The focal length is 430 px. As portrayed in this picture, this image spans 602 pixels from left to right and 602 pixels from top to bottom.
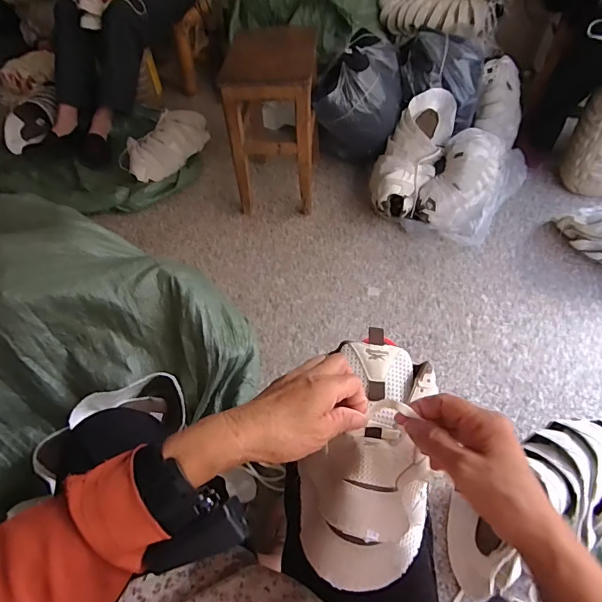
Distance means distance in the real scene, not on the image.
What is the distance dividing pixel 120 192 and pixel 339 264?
702mm

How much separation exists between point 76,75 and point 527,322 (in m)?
1.58

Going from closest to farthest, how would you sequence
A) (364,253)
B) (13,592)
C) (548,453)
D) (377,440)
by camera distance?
(13,592) < (377,440) < (548,453) < (364,253)

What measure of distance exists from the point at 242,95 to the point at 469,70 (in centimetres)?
74.7

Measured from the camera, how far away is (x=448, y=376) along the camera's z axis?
0.96m

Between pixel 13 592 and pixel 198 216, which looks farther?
pixel 198 216

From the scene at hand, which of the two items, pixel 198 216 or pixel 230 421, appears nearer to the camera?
pixel 230 421

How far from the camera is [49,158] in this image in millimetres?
1408

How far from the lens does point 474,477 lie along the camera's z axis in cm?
30.5

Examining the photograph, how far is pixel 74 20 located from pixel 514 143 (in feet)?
4.93

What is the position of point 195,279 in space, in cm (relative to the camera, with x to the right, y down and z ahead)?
(-22.7, -4.6, 92.1)

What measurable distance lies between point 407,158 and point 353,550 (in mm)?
1136

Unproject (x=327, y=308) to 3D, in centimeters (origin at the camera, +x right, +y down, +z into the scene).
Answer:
(6.7, 1.8, 109.3)

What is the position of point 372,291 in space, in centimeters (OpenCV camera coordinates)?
(18.8, -2.5, 111.7)

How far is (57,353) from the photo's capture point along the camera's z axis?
2.671 feet

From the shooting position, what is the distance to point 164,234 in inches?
49.94

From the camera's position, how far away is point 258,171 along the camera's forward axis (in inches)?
55.95

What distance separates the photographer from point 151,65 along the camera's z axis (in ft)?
5.16

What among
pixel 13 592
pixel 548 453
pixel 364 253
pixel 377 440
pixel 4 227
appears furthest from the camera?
pixel 364 253

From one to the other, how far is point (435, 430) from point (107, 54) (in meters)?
1.59

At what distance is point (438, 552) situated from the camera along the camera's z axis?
2.462ft

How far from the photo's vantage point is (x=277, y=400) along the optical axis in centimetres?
33.2

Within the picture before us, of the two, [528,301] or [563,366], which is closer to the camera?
[563,366]
